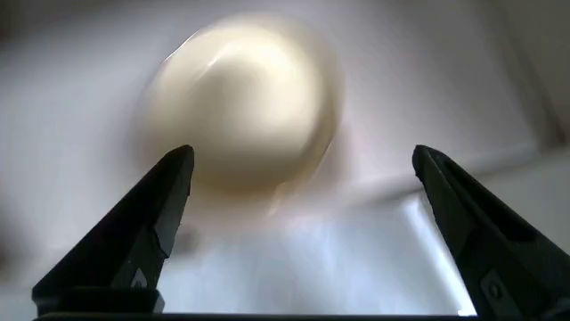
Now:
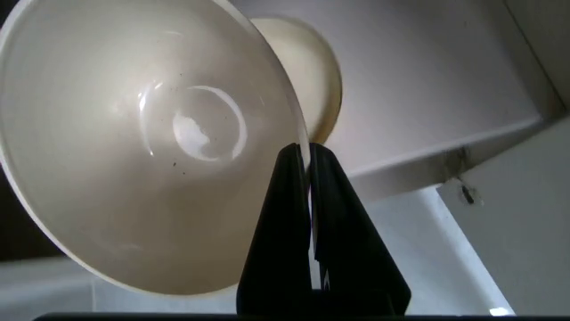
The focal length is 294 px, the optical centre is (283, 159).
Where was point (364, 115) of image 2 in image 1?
[367, 137]
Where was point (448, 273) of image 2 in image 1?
[425, 288]
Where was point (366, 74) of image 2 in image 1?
[371, 94]
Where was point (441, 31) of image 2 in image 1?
[450, 57]
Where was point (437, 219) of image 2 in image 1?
[418, 234]
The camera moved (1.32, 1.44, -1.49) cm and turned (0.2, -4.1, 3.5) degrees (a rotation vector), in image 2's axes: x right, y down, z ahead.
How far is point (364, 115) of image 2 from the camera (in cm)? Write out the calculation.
Match in image 1: (367, 137)
Lens distortion: small
Corrected for the turn = (367, 137) rotated by (-0.2, 4.1, -3.5) degrees = (389, 132)
Disparity in x = 389 - 364 = 25 px
Pixels from centre = 389 - 283 = 106 px
Depth = (focal length * move right - pixels from centre * move ahead) / disparity = (294 * 1.32 - 106 * (-1.49)) / 25 = (388.08 - (-157.94)) / 25 = 546.02 / 25 = 21.8 cm
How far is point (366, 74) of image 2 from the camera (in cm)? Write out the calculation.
Match in image 1: (371, 94)
Lens distortion: small
Corrected for the turn = (371, 94) rotated by (-0.2, 4.1, -3.5) degrees = (390, 88)
Disparity in x = 390 - 366 = 24 px
Pixels from centre = 390 - 283 = 107 px
Depth = (focal length * move right - pixels from centre * move ahead) / disparity = (294 * 1.32 - 107 * (-1.49)) / 24 = (388.08 - (-159.43)) / 24 = 547.51 / 24 = 22.8 cm
